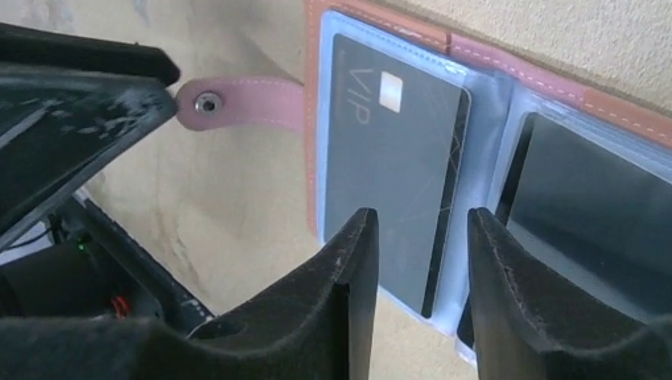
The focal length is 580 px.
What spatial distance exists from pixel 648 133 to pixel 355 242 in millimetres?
73

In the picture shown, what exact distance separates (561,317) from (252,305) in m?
0.045

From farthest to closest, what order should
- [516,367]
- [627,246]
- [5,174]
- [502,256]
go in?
[5,174]
[627,246]
[502,256]
[516,367]

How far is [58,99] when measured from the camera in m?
0.182

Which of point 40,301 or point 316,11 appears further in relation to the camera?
point 40,301

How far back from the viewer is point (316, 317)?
0.080 m

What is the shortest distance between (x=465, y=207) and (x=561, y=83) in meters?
0.047

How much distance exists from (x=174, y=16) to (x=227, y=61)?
0.043 meters

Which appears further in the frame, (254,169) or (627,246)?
(254,169)

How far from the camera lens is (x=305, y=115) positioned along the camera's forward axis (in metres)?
0.221

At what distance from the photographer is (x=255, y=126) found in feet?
0.839

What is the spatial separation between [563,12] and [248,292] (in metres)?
0.237

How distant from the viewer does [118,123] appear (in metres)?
0.190

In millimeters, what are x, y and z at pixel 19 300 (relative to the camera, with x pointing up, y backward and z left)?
(-72, -416, 205)

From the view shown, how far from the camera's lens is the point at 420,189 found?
17.5 cm

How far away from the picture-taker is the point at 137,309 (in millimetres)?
431

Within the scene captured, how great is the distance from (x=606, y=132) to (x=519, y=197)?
3.1 centimetres

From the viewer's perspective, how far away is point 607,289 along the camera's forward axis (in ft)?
0.443

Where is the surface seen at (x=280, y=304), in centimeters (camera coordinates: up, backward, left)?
(-1.7, -8.8, 0.8)

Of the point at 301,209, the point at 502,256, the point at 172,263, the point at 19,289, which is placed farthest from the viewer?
the point at 19,289

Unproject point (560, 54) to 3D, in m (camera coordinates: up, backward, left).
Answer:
(0.034, -0.135, -0.056)

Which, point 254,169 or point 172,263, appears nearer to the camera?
point 254,169

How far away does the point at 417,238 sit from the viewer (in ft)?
0.603
